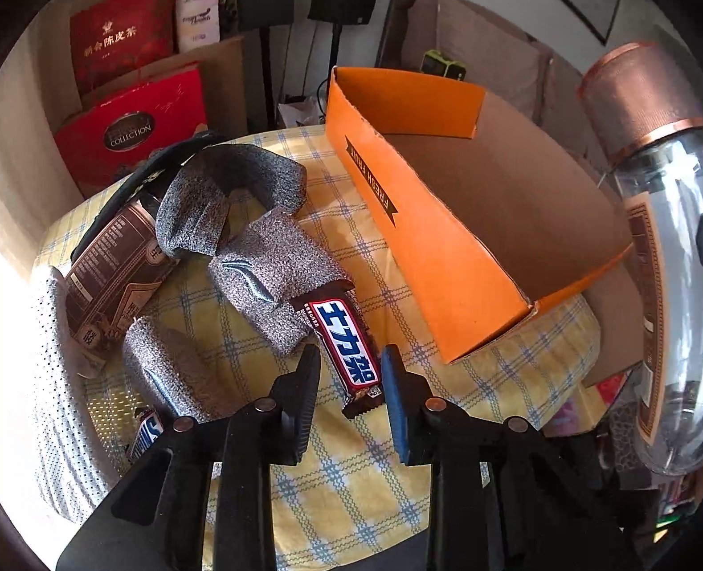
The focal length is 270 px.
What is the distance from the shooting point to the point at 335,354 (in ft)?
0.492

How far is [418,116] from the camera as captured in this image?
307mm

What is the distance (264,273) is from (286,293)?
0.063ft

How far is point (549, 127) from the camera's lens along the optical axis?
88.4cm

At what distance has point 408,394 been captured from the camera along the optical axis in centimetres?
8.6

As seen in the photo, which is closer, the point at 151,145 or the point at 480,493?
the point at 480,493

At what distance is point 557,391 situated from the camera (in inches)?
6.70

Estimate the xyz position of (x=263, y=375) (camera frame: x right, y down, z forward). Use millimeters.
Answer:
(-55, 56, 159)

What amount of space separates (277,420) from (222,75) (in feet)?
2.107

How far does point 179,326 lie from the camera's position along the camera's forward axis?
0.166 meters

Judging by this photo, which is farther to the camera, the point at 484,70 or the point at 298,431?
the point at 484,70

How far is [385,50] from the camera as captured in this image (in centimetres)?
71.5

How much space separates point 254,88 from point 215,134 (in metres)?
0.737

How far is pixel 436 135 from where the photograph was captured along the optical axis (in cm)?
34.1

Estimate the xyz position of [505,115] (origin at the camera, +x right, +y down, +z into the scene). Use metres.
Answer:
(0.216, -0.236, 0.284)

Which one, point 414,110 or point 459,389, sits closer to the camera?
point 459,389

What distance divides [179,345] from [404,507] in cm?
15.9

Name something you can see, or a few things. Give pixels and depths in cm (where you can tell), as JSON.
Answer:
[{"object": "chocolate bar", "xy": [347, 352], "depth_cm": 15.1}, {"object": "yellow checked tablecloth", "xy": [353, 477], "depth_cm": 13.3}, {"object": "orange cardboard box", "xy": [441, 263], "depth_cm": 14.9}, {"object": "white perforated cloth", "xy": [50, 396]}]
